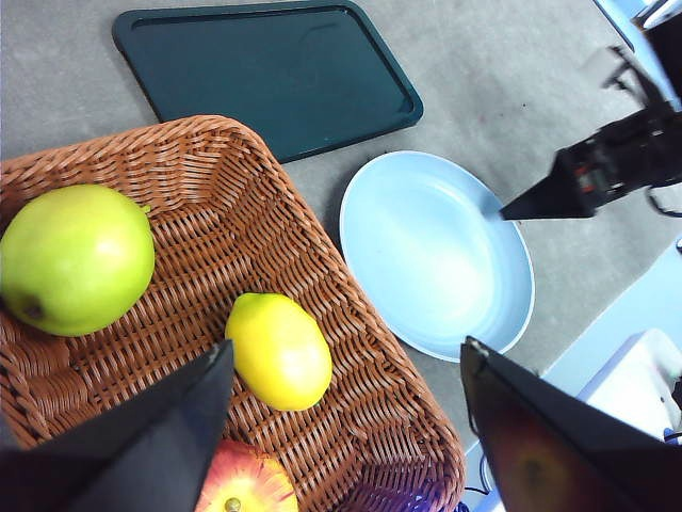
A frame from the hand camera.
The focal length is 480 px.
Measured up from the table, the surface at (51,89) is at 0 inches.
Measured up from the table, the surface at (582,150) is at 5 inches.
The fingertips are 8 inches off the table.
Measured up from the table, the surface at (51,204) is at 3 inches.
